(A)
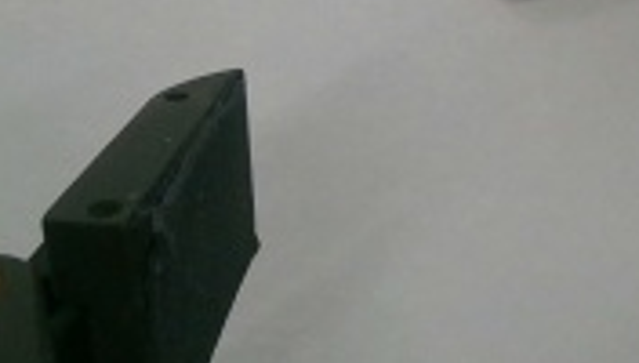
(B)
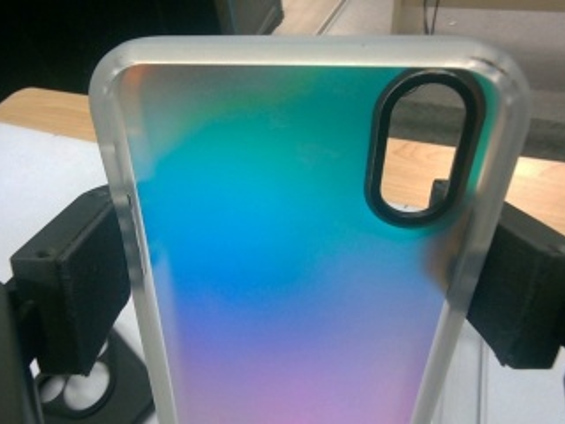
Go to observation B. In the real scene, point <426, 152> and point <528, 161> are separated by nine centimetres, point to point.
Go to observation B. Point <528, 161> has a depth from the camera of thirty-six centimetres.
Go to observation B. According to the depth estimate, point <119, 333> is twenty-seven centimetres from the camera.
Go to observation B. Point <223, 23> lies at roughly one hundred forty-six centimetres from the camera.
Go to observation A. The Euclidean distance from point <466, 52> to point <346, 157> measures five centimetres.
